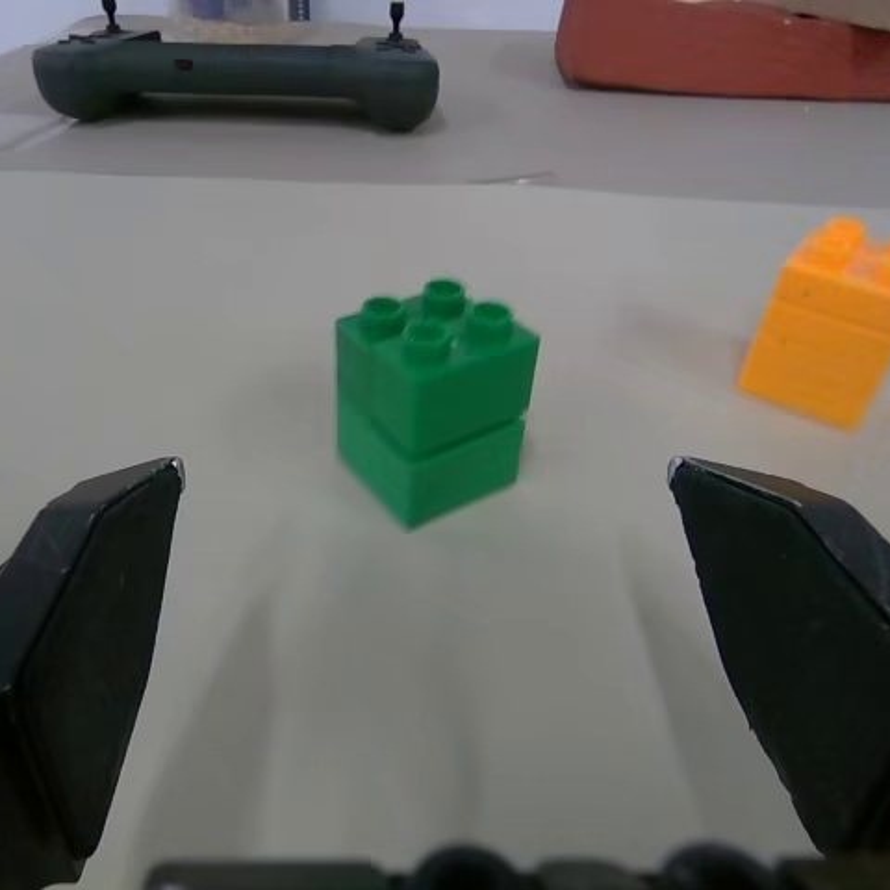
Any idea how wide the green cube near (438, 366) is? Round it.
Approximately 4cm
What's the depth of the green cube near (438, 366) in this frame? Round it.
Approximately 14cm
